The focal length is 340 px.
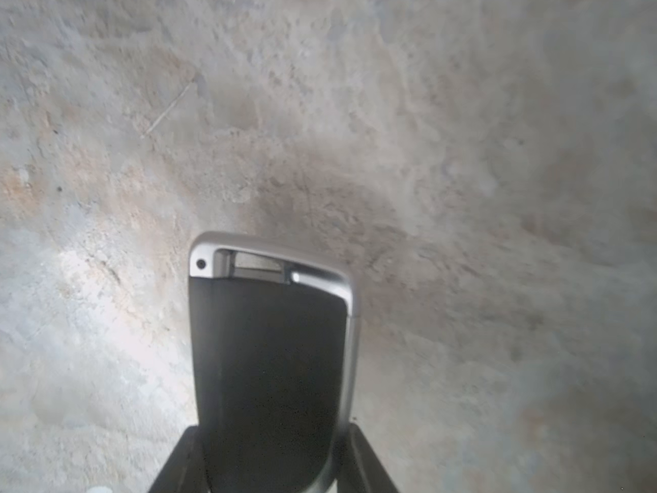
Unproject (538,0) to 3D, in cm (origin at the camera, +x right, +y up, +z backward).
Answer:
(6.9, 7.8, -12.8)

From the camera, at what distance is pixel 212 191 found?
0.12 meters

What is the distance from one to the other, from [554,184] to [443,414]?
0.302 ft

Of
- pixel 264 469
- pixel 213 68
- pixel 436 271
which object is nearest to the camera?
pixel 264 469

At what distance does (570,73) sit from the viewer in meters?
0.14

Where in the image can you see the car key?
(271, 370)

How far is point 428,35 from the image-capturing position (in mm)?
122

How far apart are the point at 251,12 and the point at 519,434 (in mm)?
183

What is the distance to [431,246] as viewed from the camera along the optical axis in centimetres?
13.6

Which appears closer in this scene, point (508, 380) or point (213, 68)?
point (213, 68)

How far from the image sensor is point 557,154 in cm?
13.9

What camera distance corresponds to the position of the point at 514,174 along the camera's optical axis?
0.451ft

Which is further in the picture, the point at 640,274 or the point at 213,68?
the point at 640,274

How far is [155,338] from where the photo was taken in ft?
0.39

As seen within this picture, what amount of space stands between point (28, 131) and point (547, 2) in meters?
0.18

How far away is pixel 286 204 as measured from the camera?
0.12 meters

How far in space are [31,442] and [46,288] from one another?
5.8 centimetres

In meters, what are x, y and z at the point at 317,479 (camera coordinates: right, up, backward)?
(-0.004, -0.058, -0.093)
